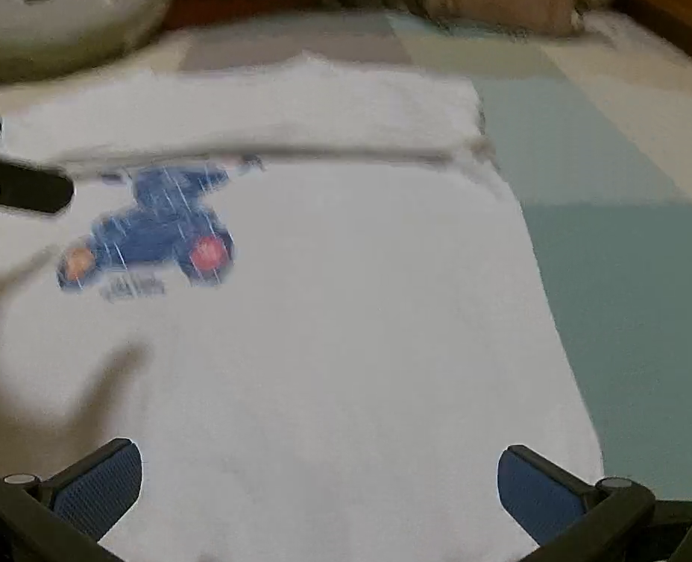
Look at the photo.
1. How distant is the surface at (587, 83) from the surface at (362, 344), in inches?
Approx. 18.0 in.
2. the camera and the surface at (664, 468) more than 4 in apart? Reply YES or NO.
YES.
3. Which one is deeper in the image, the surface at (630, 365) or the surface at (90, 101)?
The surface at (90, 101).
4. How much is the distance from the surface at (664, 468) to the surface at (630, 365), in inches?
Approx. 2.3 in.
